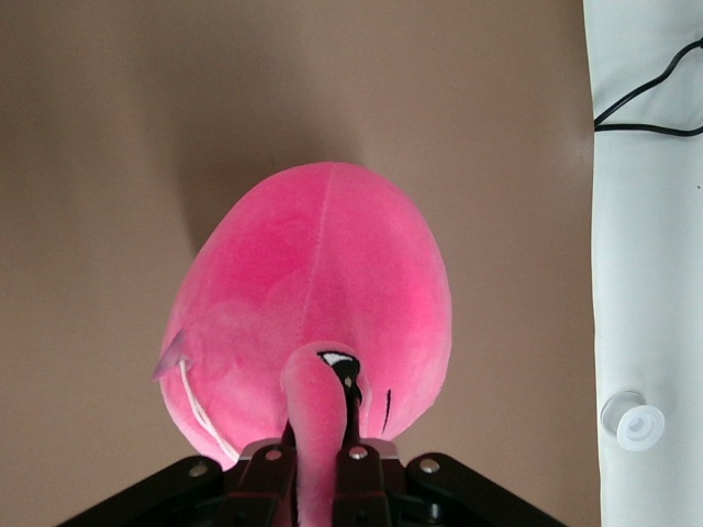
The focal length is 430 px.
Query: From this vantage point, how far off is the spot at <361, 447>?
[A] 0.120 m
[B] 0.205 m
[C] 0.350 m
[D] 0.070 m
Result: A
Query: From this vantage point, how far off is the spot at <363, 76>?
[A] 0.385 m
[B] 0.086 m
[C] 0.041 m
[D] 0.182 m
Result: A
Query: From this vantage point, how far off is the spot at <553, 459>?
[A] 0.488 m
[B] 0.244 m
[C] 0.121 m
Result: A
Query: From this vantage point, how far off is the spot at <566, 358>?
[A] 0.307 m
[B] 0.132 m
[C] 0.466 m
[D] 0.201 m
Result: C
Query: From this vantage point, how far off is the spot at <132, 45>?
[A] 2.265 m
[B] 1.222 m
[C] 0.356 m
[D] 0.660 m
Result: C
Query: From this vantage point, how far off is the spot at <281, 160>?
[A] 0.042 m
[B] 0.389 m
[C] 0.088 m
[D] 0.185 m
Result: B
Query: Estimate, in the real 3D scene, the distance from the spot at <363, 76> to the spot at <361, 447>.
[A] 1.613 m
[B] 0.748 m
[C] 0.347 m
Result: C
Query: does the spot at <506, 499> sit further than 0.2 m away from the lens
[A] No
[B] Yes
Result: A
